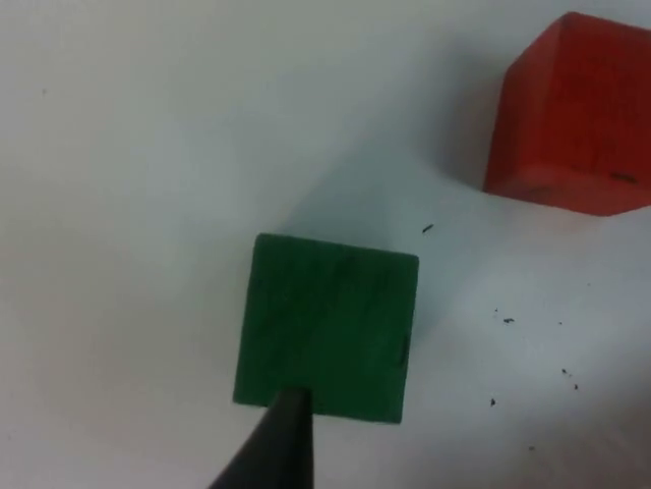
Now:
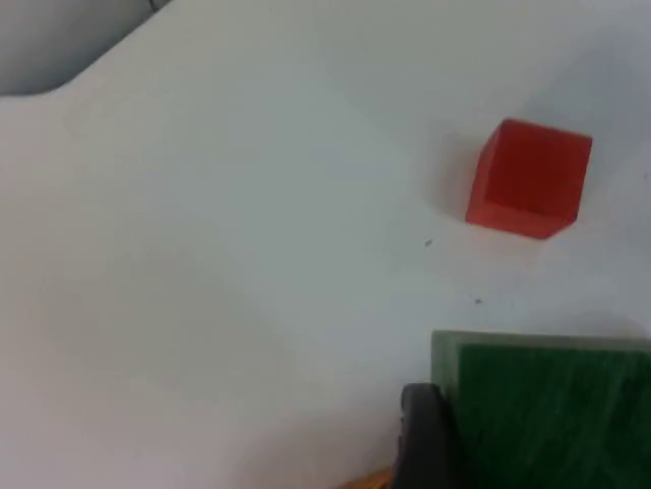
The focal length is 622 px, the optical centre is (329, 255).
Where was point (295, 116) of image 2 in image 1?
[200, 22]
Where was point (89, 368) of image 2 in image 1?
out of view
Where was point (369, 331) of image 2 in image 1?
hidden
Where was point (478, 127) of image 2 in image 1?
[500, 36]
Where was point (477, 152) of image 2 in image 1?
[499, 77]
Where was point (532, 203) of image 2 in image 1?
[620, 164]
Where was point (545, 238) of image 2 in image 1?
[608, 216]
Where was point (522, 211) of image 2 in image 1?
[601, 179]
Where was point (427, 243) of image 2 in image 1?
[427, 230]
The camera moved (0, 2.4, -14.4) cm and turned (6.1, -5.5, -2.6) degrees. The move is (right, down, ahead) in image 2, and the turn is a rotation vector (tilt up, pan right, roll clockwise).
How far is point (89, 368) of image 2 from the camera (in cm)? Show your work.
Match in image 1: out of view, so can't triangulate
Depth ≈ 36.2 cm
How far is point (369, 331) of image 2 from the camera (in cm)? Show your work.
Match in image 1: hidden, so can't triangulate
Depth ≈ 36.2 cm
